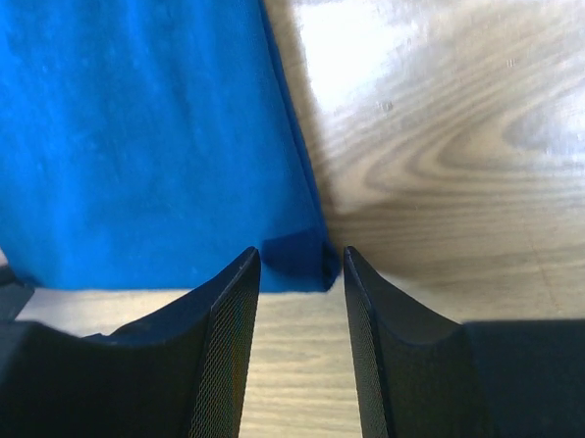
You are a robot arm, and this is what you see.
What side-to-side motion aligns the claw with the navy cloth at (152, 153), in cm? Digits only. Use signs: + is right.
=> -6.2
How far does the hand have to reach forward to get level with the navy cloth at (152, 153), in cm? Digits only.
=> 4.0
